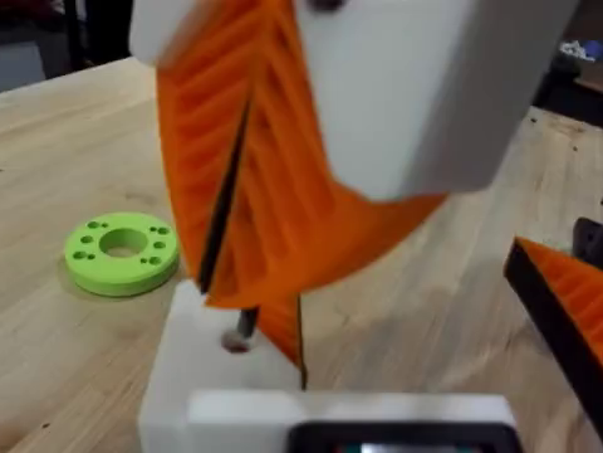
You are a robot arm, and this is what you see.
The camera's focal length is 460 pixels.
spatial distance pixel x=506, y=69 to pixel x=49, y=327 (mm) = 342
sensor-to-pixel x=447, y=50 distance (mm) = 63
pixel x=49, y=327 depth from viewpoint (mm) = 323
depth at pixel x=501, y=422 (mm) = 95
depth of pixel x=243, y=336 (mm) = 158
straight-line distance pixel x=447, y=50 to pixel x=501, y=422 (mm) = 75
